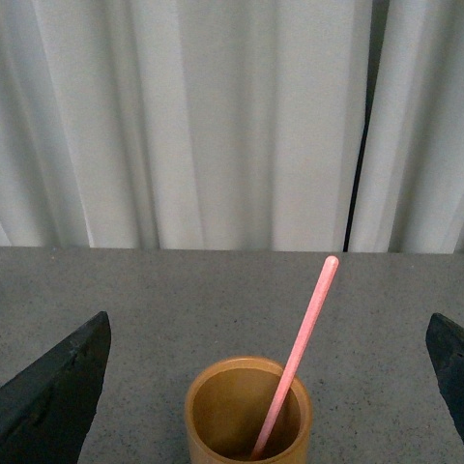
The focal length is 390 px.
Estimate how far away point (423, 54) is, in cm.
49.2
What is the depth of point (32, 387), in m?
0.07
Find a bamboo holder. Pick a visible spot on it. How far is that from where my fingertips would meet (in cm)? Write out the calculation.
Where the fingertips would meet: at (259, 323), depth ~ 10.0 cm
Bamboo holder: at (248, 411), depth ~ 30.0 cm
Forward = object depth - fingertip depth = 30.0 - 10.0 = 20.0 cm
Right of the fingertips ~ 0.7 cm
Down from the fingertips ~ 11.4 cm
Distance = sqrt(forward**2 + right**2 + down**2) = sqrt(20.0**2 + 0.7**2 + 11.4**2) = 23.0 cm
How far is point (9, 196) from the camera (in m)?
0.64
